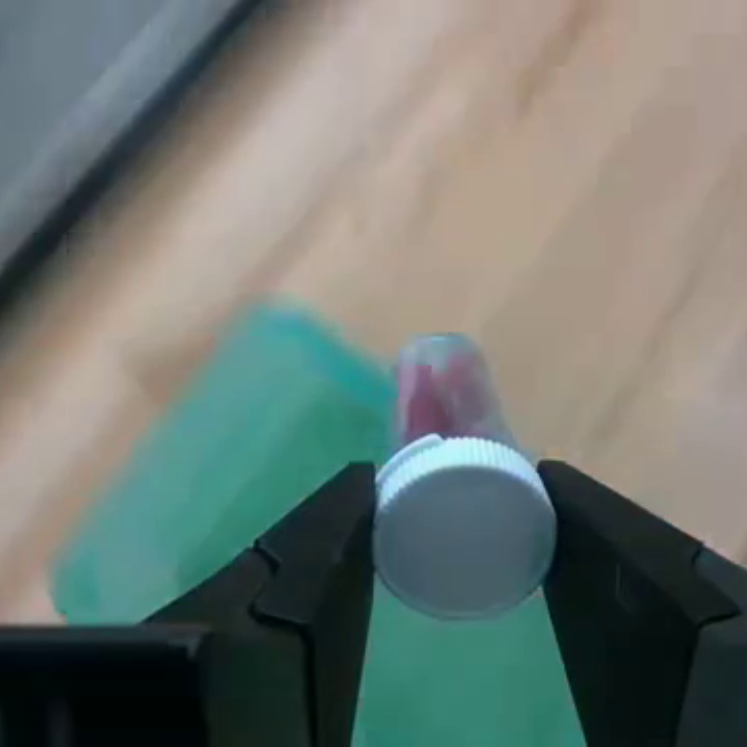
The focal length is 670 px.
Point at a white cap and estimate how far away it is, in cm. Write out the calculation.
Pixel: (465, 515)
Edges: (464, 438), (464, 617)
Size in the image = 617 - 438 = 179 px
Actual size ≈ 2.5 cm
Distance from the camera = focal length · actual size / size in the image = 670 · 2.5 / 179 = 9.4 cm
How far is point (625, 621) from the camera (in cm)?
7.3
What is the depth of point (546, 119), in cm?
31.2
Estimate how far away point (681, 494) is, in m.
0.27
